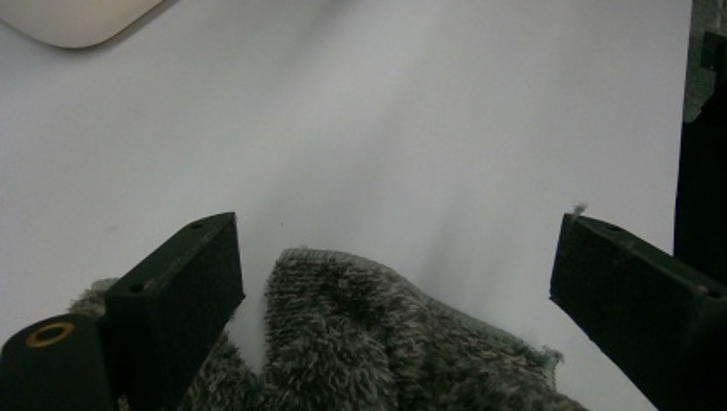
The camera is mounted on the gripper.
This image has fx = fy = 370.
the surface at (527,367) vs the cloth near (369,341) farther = surface at (527,367)
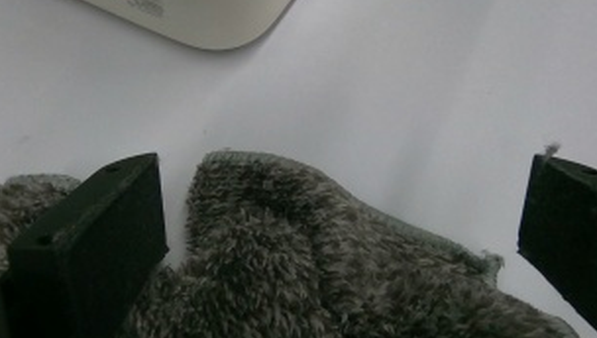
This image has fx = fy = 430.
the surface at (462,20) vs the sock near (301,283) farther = surface at (462,20)
